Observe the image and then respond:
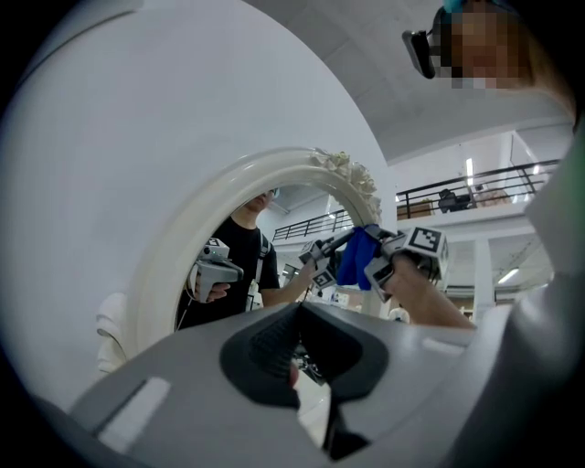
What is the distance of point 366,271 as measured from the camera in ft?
0.82

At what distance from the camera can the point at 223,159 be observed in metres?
0.16

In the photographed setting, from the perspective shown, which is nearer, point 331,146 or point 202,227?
point 202,227

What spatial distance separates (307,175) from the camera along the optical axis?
23.1 centimetres

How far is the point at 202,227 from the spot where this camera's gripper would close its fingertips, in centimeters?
12.0

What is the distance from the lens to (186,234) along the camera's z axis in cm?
11.3

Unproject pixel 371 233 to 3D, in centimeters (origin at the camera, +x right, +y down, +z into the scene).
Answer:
(18.1, -0.4, 30.9)

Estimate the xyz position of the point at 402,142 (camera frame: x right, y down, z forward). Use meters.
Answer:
(2.755, -2.425, 2.645)

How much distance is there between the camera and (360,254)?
0.31 meters

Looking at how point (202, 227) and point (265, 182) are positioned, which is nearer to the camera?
point (202, 227)

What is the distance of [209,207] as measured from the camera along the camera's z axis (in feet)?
0.42

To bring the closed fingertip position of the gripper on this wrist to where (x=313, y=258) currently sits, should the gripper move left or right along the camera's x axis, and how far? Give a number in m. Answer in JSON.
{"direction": "right", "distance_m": 0.038}

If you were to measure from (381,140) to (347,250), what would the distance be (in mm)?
4287

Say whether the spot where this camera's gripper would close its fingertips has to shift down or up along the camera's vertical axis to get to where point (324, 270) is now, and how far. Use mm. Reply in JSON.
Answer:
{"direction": "down", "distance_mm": 38}

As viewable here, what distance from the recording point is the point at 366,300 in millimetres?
378

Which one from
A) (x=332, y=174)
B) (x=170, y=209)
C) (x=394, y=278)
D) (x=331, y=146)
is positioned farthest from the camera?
(x=331, y=146)

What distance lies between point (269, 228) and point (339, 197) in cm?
572.4

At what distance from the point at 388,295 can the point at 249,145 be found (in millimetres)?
356

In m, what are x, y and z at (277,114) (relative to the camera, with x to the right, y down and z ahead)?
(-0.039, -0.242, 0.223)

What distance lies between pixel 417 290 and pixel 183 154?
395 millimetres

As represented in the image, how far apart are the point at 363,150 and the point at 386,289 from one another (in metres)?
0.52

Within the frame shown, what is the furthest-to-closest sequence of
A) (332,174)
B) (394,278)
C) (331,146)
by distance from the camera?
(331,146) > (332,174) > (394,278)

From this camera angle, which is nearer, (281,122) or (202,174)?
(202,174)

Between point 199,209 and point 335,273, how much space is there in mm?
326

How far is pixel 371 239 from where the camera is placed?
311mm

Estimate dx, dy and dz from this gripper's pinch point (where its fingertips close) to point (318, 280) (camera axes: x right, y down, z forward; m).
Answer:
(0.051, 0.070, 0.251)

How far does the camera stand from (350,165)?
27.8 centimetres
